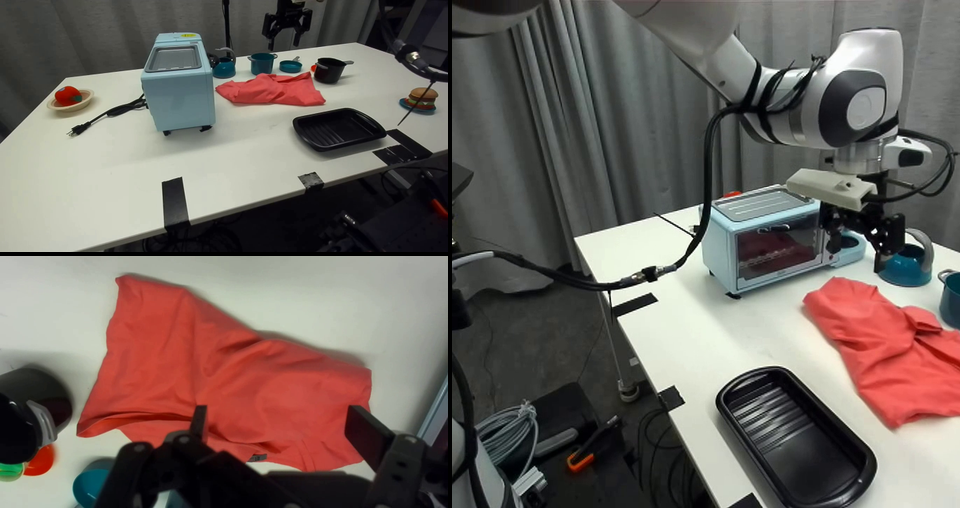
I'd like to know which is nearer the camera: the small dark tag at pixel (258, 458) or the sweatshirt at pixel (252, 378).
the sweatshirt

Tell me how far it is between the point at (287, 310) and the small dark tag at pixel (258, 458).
around 22.8cm

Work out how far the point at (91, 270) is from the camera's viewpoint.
around 32.2cm

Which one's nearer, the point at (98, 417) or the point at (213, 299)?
the point at (213, 299)

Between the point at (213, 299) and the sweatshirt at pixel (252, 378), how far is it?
around 11.3cm

